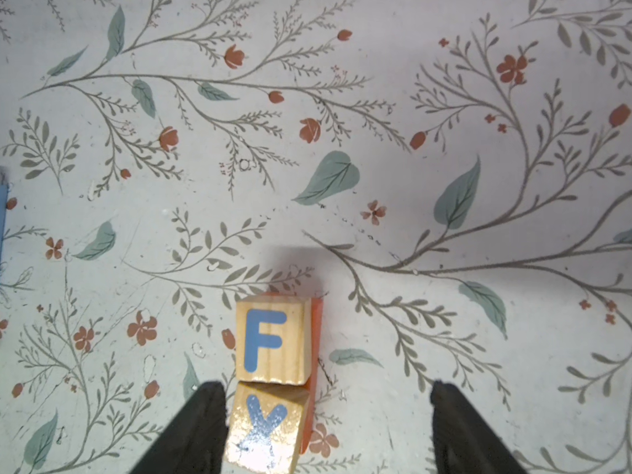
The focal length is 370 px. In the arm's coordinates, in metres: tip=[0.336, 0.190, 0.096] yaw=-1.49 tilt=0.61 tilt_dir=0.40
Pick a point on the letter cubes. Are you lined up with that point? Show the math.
Letter cubes: at (272, 347)
Where the gripper would land, going straight down: (362, 328)
Gap right in the picture ≈ -0.033 m
Gap up in the picture ≈ -0.002 m
Picture right, in the arm's axes = (cos(yaw), sin(yaw)) = (cos(-1.49), sin(-1.49)) = (0.081, -0.997)
Picture up, in the arm's axes = (-sin(yaw), cos(yaw)) = (0.997, 0.081)
Move = gap right × picture right + gap up × picture up = -0.033 × (0.081, -0.997) + (-0.002) × (0.997, 0.081) = (-0.005, 0.033) m
Goal = tip + move = (0.336, 0.190) + (-0.005, 0.033) = (0.331, 0.223) m
Length of the move = √((-0.005)² + 0.033²) = 0.033 m
Lined up (within 0.02 m)? 0.033 ≥ 0.02, so no
